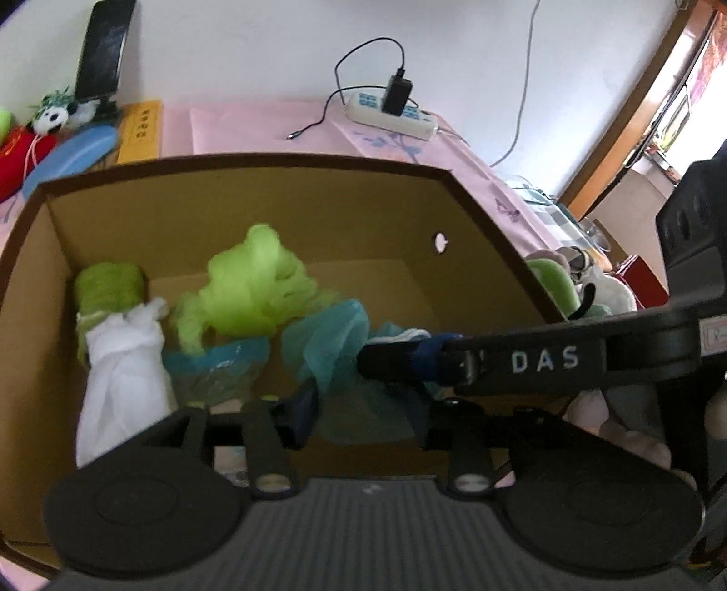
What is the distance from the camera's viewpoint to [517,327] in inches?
8.96

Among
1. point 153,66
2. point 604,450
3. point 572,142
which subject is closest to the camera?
point 604,450

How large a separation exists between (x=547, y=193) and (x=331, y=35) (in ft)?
3.882

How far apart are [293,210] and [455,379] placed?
0.615ft

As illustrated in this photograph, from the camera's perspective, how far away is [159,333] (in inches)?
6.41

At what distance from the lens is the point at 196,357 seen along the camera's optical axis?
19.5 centimetres

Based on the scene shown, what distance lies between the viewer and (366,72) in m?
0.541

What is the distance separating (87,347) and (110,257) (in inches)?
2.88

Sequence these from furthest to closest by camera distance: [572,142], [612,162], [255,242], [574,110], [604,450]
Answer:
[612,162]
[572,142]
[574,110]
[255,242]
[604,450]

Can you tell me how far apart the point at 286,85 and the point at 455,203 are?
44.0 centimetres

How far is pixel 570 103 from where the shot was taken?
0.845 metres

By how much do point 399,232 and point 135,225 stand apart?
22.6 centimetres

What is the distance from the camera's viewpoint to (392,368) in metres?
0.137

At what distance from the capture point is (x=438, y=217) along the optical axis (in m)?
0.287

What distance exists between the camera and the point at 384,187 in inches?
10.21

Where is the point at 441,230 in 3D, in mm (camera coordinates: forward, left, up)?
(288, -58, 64)

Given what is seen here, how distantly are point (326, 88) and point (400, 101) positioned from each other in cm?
14.8

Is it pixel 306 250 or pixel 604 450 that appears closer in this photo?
pixel 604 450

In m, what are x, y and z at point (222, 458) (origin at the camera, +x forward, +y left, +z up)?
(0.150, 0.079, -0.081)

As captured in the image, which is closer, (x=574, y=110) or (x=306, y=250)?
(x=306, y=250)

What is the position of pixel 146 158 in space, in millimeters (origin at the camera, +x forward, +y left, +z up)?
(307, 272, 172)

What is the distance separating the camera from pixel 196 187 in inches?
7.49

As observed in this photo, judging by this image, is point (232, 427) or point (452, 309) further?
point (452, 309)
